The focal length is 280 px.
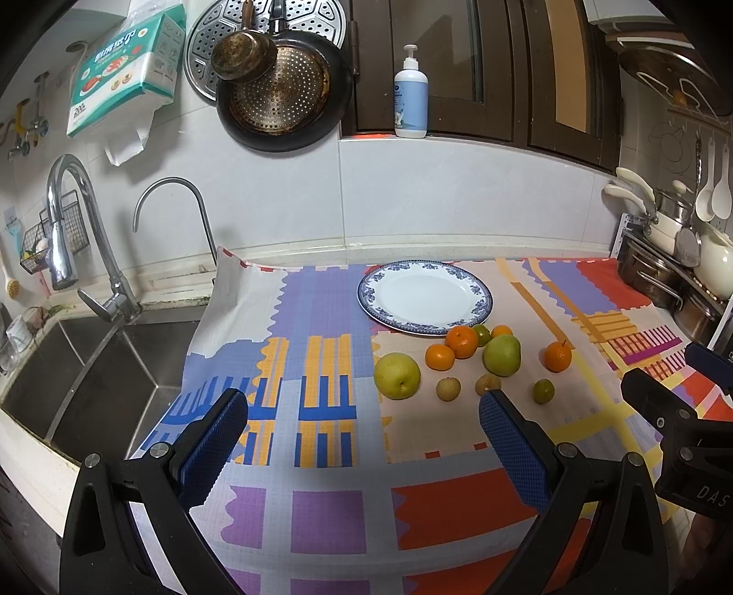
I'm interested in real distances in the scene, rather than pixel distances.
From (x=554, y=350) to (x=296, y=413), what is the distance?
32.1 centimetres

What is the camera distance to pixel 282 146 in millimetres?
394

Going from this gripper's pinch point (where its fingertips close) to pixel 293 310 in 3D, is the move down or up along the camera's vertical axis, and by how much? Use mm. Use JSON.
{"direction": "up", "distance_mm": 35}

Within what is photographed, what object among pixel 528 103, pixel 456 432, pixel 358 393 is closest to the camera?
pixel 456 432

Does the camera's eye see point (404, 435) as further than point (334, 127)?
No

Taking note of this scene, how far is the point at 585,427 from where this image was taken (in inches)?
9.00

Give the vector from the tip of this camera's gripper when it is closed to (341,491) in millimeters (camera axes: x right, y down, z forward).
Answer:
(-19, 125, 81)

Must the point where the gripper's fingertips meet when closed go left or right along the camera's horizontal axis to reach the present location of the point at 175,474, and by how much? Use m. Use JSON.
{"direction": "left", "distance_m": 0.051}

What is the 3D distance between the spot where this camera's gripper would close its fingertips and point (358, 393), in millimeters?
183

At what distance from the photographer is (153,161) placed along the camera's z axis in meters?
0.380

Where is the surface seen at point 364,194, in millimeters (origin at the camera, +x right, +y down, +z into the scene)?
(2, -207, 473)

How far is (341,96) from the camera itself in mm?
346

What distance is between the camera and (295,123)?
1.170 ft

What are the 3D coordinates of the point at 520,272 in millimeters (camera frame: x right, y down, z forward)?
(329, -80, 520)

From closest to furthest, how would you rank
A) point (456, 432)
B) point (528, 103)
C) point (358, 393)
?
point (456, 432), point (358, 393), point (528, 103)

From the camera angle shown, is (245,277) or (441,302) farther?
(245,277)

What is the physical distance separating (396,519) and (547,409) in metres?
0.208

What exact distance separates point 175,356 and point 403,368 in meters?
0.493

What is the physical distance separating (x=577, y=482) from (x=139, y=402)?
742 millimetres

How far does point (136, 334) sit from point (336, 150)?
553 millimetres

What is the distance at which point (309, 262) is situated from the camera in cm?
52.8

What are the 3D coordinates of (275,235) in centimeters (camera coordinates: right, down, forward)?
(-16.8, -14.5, 50.8)

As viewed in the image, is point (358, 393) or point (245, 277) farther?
point (245, 277)

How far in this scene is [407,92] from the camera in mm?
368

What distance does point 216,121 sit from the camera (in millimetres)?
363

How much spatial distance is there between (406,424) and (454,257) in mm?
377

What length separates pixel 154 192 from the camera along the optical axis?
0.419m
